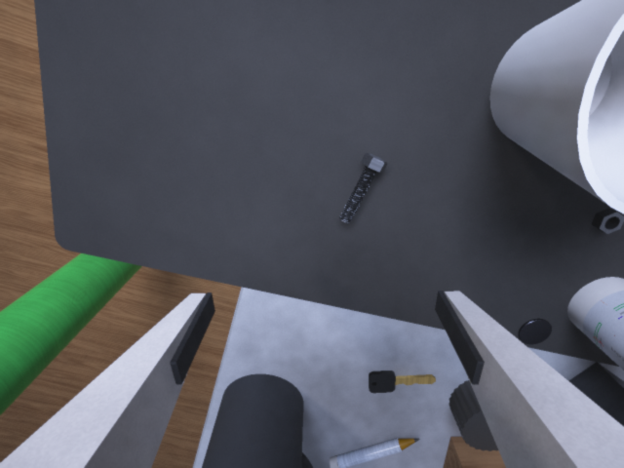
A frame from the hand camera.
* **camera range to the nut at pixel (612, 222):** 20.2 cm
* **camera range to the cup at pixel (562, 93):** 10.9 cm
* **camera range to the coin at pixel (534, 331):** 23.9 cm
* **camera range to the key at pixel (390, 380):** 26.2 cm
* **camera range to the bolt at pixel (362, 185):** 18.6 cm
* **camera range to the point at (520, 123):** 14.5 cm
